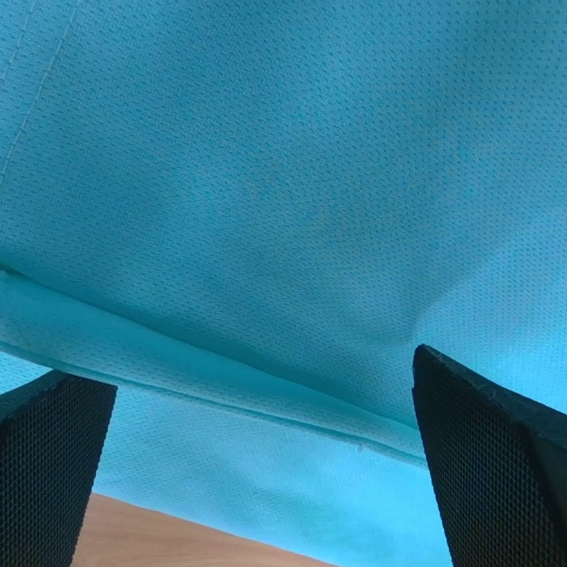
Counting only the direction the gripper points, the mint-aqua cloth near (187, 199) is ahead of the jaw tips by 1.4 cm.
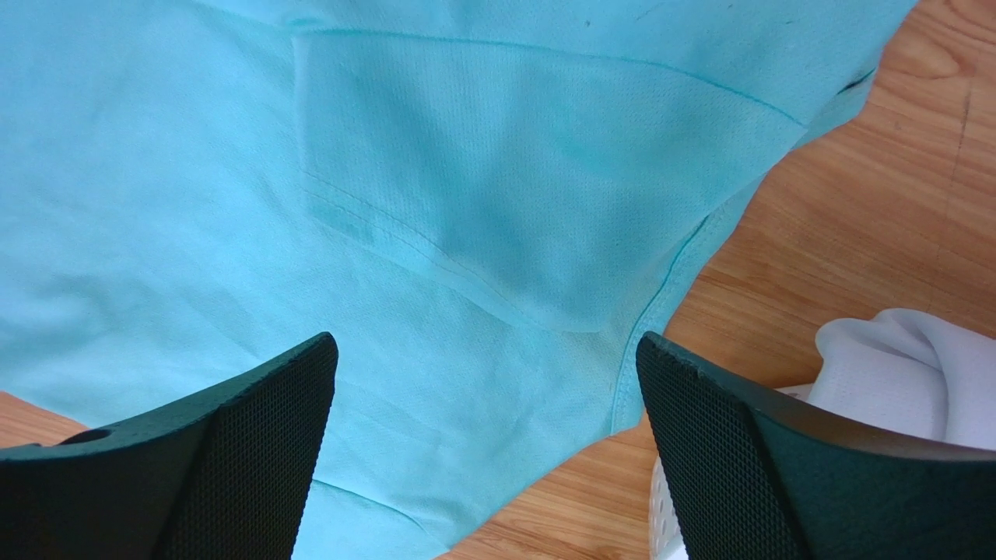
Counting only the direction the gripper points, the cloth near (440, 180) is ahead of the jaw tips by 8.9 cm.
